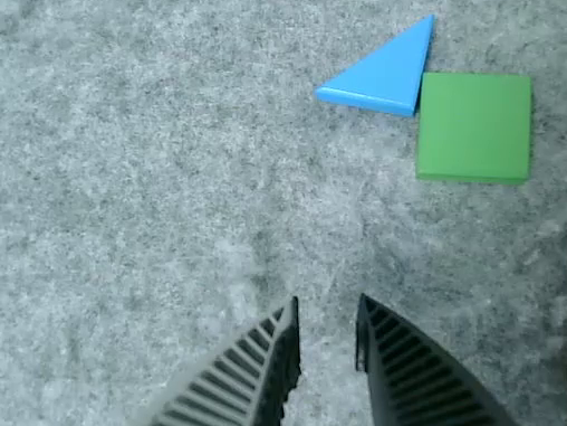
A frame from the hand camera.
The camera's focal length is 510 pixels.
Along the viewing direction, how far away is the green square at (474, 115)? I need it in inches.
approx. 5.6 in

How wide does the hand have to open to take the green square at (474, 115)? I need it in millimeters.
approx. 30 mm

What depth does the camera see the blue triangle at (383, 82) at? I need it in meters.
approx. 0.146 m

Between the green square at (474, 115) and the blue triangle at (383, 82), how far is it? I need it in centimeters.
approx. 2.8 cm

